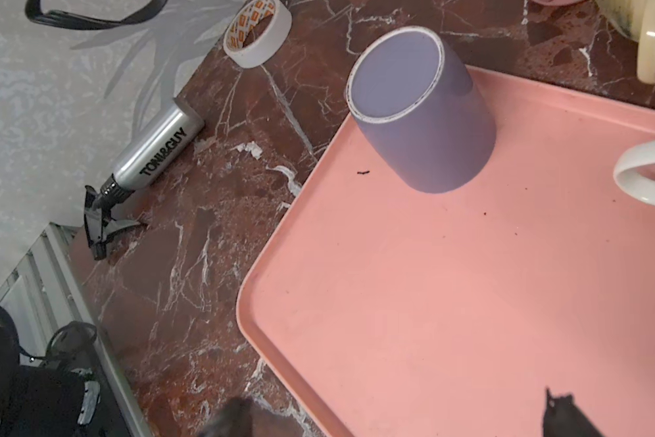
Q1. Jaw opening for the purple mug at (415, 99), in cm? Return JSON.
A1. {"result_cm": 7.8}

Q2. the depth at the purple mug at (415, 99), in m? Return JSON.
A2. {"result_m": 0.291}

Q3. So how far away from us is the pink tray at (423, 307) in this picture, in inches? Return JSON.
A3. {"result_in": 12.0}

